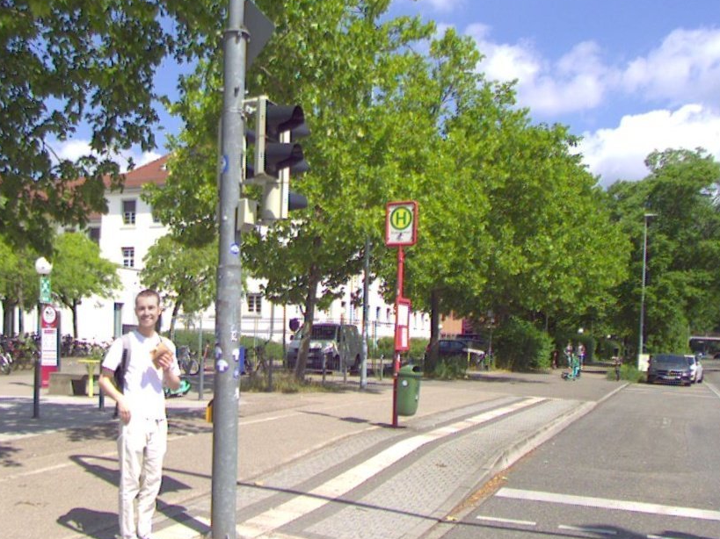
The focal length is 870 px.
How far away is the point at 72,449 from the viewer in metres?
9.32

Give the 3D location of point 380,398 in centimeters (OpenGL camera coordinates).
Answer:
(40, -262, -1869)

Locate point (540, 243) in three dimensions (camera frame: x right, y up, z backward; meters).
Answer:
(6.05, 0.79, -32.05)

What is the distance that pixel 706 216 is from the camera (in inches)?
2687

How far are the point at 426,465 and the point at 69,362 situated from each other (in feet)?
91.7

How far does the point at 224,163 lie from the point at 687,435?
12059 millimetres

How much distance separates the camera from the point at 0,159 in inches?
495

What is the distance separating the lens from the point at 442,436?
39.3ft

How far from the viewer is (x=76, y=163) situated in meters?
12.1

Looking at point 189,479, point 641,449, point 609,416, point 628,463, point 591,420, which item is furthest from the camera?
point 609,416

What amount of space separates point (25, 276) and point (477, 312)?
100 feet

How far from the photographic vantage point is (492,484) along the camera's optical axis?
964cm

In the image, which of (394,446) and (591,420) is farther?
(591,420)

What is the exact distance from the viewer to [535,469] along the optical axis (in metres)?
10.9

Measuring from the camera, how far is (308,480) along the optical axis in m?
8.88

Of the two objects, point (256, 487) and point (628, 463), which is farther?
point (628, 463)

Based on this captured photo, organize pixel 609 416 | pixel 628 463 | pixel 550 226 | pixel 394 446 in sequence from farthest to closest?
1. pixel 550 226
2. pixel 609 416
3. pixel 628 463
4. pixel 394 446

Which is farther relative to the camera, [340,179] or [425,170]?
[425,170]

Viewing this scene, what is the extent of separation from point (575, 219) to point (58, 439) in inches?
1104

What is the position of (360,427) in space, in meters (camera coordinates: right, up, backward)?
(-0.01, -2.18, -12.53)

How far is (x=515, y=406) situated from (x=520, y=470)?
24.9ft

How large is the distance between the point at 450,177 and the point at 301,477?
1358 centimetres

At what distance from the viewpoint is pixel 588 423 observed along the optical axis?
57.5ft
